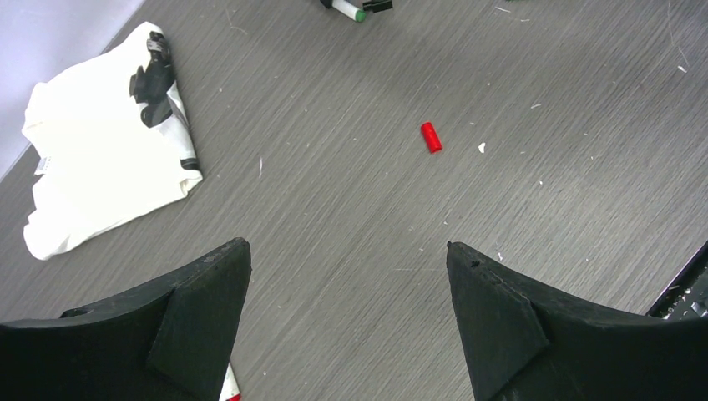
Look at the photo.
The range from the camera to point column 137, row 190 is 432 mm.
Point column 675, row 105 sits 317 mm from the camera.
Of point column 579, row 233 and point column 538, row 373, the one with the larger depth is point column 579, row 233.
The real-world distance between point column 644, row 50 and point column 675, row 105 is approximately 60 mm.
From where the picture was taken, point column 123, row 369 is about 67 mm away.
The straight-line distance between point column 579, row 233 and point column 269, row 282 is 303 mm.
The camera sees point column 644, row 50 at a depth of 333 mm.
